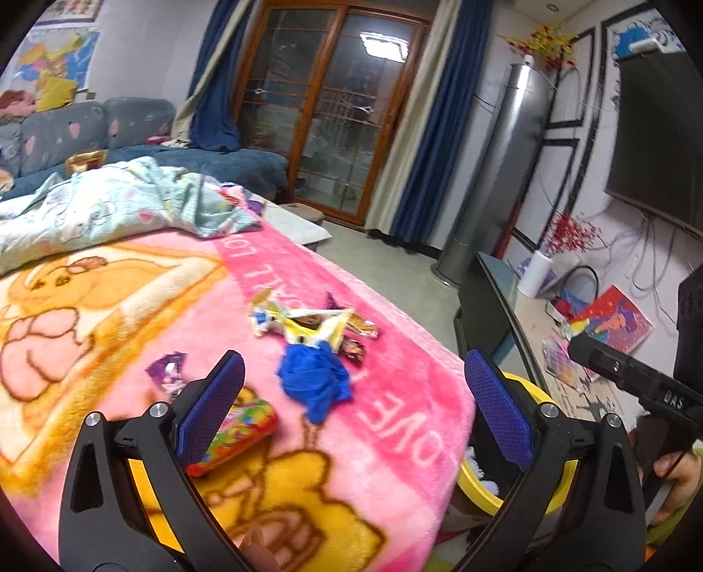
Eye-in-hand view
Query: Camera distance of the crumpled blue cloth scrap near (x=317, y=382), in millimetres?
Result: Approximately 223 mm
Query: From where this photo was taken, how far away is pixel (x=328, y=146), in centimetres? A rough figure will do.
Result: Approximately 234 cm
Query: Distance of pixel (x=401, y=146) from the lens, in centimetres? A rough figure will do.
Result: Approximately 186 cm
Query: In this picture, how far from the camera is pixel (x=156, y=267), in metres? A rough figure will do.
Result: Approximately 0.32 m
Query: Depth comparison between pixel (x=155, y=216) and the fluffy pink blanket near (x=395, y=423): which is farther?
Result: Pixel (x=155, y=216)
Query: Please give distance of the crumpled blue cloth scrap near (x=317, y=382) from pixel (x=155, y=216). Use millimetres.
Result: Approximately 417 mm
